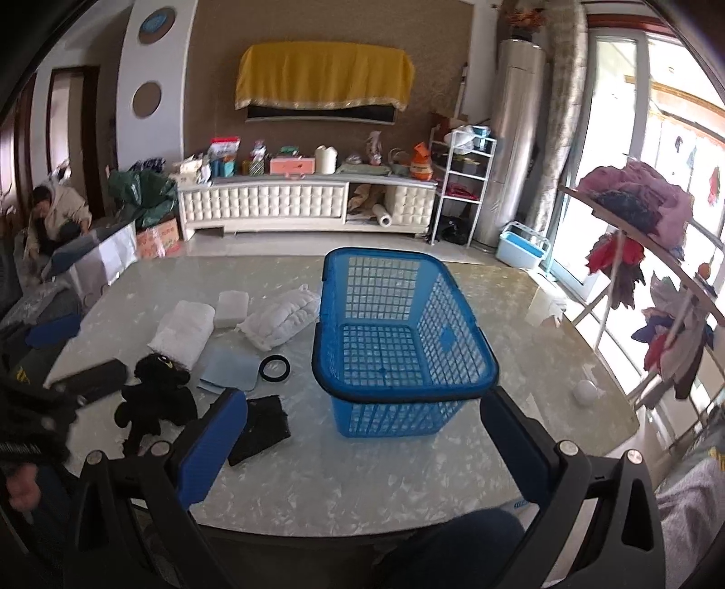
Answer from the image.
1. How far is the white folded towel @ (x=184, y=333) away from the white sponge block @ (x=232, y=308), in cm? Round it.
Approximately 10 cm.
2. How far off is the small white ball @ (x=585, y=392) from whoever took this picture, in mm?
Approximately 355 mm.
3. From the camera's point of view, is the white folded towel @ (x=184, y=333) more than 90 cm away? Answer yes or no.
No.
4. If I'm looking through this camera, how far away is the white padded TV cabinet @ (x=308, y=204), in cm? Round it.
Approximately 164 cm.
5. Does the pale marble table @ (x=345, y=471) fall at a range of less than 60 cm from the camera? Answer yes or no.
Yes.
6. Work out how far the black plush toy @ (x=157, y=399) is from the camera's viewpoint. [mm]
Approximately 273 mm.
